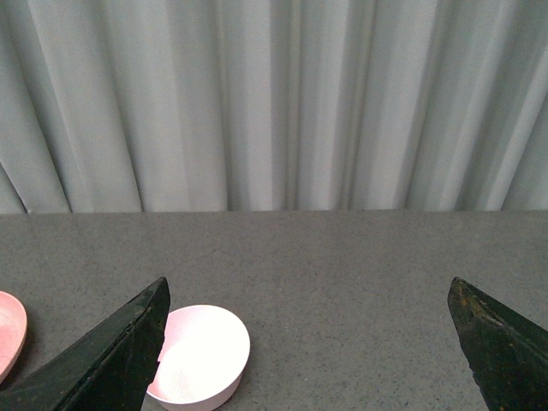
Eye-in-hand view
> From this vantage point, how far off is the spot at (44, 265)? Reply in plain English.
0.550 metres from the camera.
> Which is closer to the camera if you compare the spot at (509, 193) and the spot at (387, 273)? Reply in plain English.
It looks like the spot at (387, 273) is nearer.
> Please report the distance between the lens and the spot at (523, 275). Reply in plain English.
Approximately 0.542 metres.
